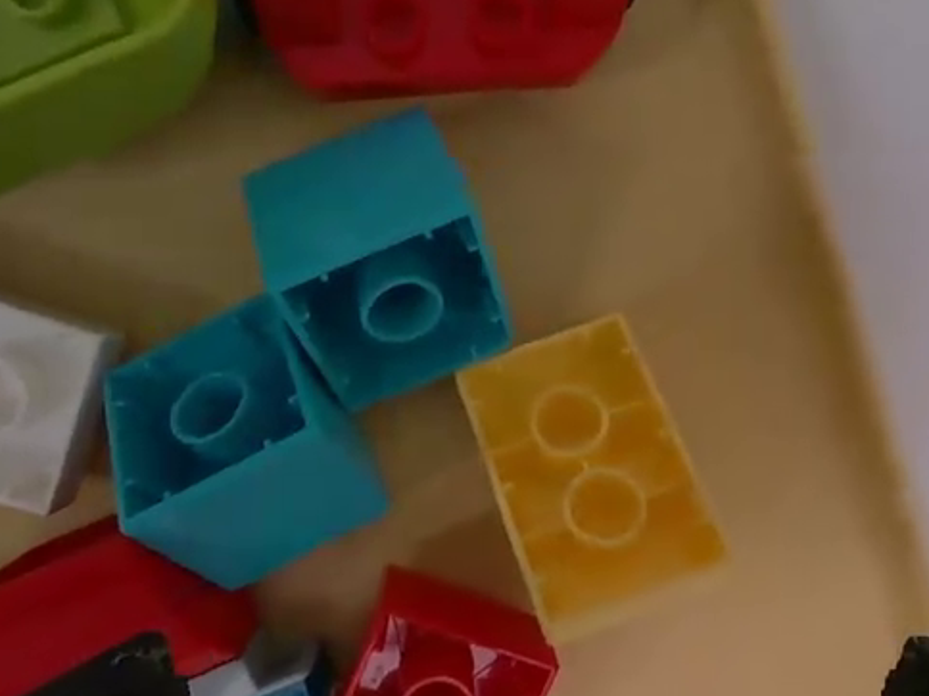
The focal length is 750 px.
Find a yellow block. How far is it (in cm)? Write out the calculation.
Pixel: (594, 486)
Opposite edges: (535, 342), (638, 595)
Span in pixels = √((638 − 535)² + (595 − 342)²) = 273 px
True span ≈ 4.8 cm
Distance = focal length × true span ÷ span in pixels = 750 × 4.8 ÷ 273 = 13.2 cm
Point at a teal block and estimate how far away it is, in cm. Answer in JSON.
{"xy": [361, 208], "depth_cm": 11.1}
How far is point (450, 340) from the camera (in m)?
0.13
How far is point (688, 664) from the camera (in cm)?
15.5
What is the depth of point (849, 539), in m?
0.15
